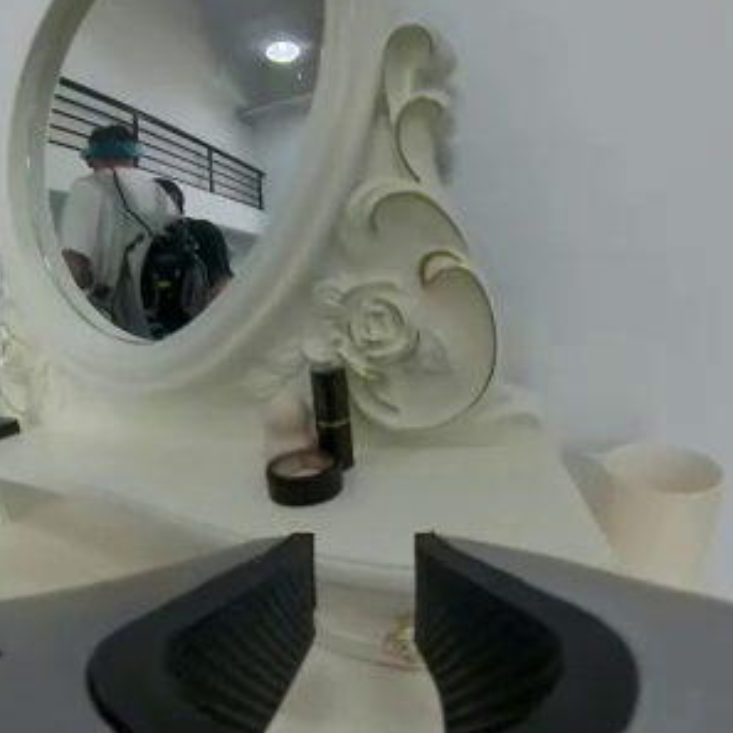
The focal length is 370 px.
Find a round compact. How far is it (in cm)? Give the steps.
Pixel: (302, 475)
Endpoints: (270, 481), (341, 473)
Size in pixels = √((341 − 270)² + (481 − 473)²) = 71 px
Real size ≈ 4.3 cm
Distance = focal length × real size / size in pixels = 370 × 4.3 / 71 = 22.4 cm
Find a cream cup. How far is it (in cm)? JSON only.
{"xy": [660, 499], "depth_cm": 16.3}
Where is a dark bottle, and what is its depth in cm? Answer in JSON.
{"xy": [331, 415], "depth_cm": 24.7}
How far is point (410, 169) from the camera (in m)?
0.247
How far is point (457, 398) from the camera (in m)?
0.263
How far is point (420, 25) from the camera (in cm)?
21.4
